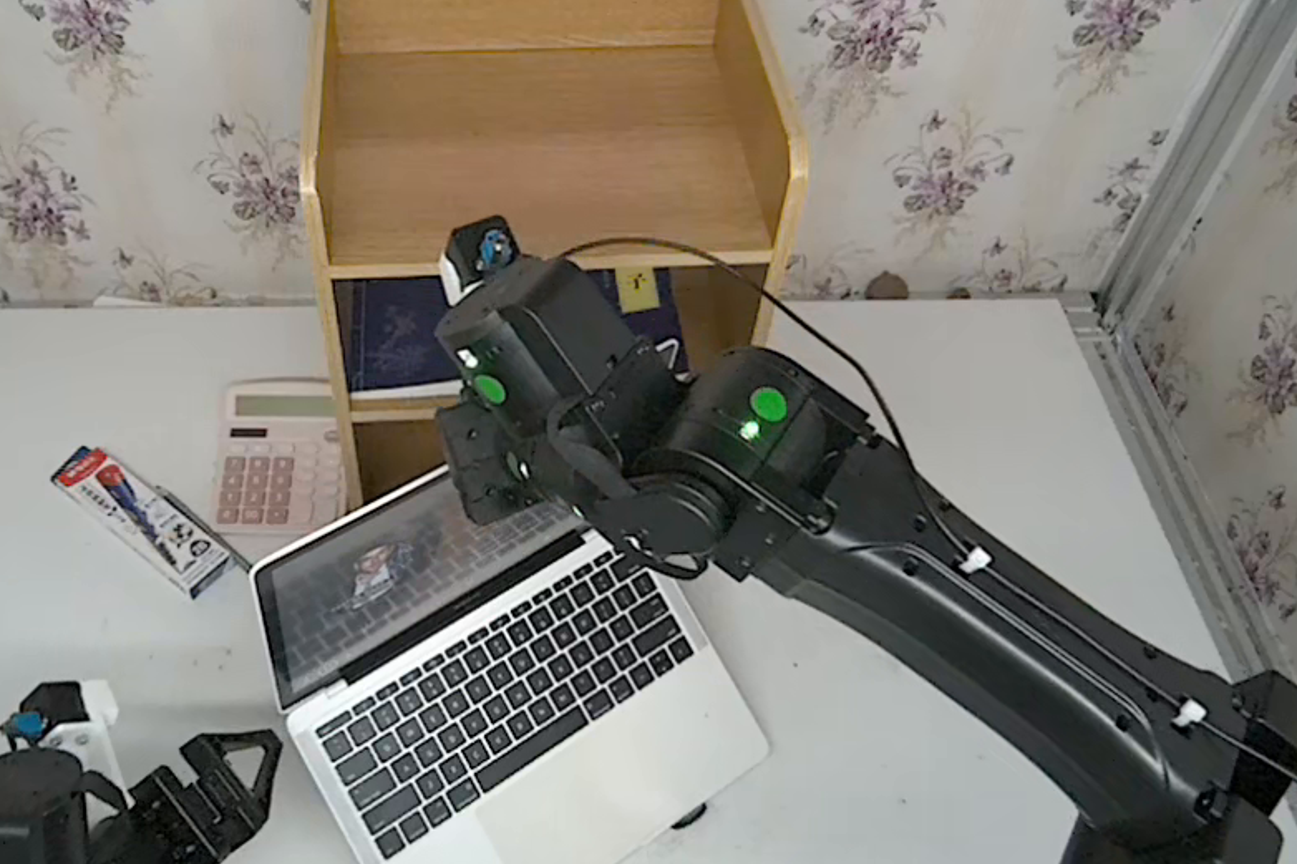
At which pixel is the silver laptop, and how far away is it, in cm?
(488, 720), 85.7 cm
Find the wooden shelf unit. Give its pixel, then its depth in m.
(631, 116), 0.918 m
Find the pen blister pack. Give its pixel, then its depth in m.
(151, 519), 1.043 m
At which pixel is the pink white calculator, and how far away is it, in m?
(279, 451), 1.075 m
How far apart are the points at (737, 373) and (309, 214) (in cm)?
36.9
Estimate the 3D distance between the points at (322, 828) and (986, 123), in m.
0.858
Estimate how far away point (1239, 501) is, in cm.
110.7
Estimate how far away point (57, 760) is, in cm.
63.3
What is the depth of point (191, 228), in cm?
118.8
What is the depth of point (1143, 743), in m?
0.441
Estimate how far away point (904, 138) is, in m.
1.145
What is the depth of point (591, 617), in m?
0.895
